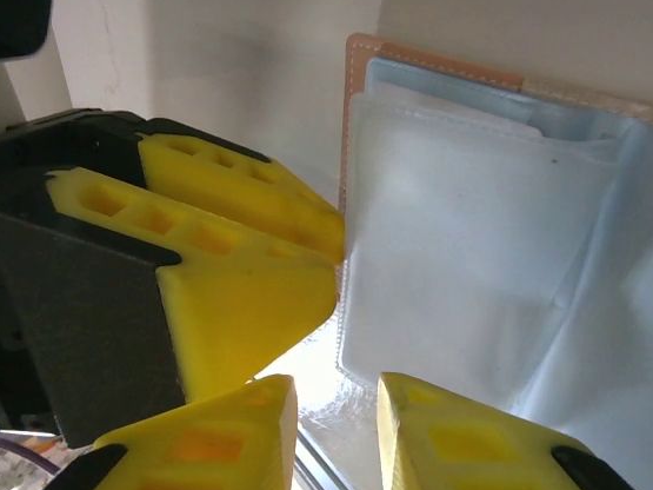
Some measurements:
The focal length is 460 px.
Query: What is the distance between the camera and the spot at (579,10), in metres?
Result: 0.09 metres
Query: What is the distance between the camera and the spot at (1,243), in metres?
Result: 0.09 metres
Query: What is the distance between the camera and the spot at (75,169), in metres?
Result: 0.11 metres
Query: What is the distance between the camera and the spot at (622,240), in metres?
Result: 0.10 metres
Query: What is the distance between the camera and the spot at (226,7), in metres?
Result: 0.20 metres
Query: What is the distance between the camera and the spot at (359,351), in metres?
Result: 0.19 metres
